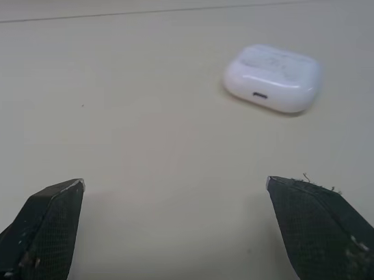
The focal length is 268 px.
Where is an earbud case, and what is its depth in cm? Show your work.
Location: (271, 76)
Opposite edges: (230, 63), (318, 92)
Size in the image = √((318 - 230)² + (92 - 63)²) = 93 px
Real size ≈ 5.2 cm
Depth = focal length · real size / size in the image = 268 · 5.2 / 93 = 15.0 cm
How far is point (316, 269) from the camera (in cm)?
7.1
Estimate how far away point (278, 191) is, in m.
0.094
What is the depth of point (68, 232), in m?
0.082
